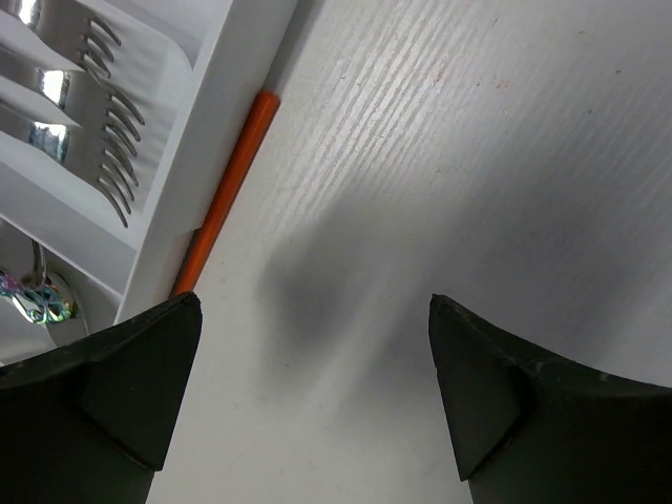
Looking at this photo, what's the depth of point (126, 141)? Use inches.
7.1

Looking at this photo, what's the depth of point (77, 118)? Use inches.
7.2

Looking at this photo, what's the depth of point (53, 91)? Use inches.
7.2

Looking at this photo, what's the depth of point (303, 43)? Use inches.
6.2

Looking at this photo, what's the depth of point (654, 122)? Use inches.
5.3

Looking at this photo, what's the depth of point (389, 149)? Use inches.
6.3

